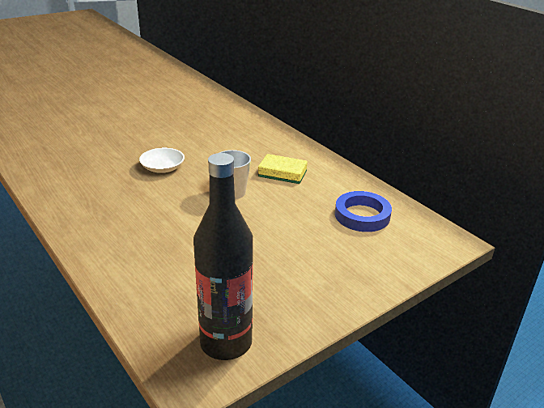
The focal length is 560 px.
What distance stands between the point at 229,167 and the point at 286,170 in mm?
548

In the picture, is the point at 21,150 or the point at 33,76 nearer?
the point at 21,150

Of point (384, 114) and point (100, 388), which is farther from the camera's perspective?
point (100, 388)

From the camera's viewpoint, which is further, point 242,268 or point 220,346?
point 220,346

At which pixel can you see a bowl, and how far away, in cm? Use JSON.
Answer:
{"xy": [162, 159], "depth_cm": 126.5}

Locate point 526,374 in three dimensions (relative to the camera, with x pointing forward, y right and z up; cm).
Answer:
(174.7, 81.4, -54.6)

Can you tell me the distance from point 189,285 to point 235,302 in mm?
205

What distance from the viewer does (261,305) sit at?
88.5 cm

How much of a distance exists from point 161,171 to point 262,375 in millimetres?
572

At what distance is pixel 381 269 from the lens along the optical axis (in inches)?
38.04

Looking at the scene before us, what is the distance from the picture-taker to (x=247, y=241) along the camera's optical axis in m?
0.705

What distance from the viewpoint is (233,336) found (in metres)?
0.769

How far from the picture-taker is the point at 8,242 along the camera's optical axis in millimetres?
2271

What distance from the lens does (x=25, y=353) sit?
1797mm

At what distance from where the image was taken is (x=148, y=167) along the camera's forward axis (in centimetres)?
119.7

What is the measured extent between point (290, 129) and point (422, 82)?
1.135 feet

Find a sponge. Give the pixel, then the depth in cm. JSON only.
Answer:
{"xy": [282, 168], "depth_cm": 120.0}

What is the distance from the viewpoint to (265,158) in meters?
1.238

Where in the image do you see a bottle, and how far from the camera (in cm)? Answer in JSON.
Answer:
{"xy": [223, 268], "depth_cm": 70.1}

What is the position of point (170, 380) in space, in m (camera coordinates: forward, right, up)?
(0.761, -0.136, -0.238)
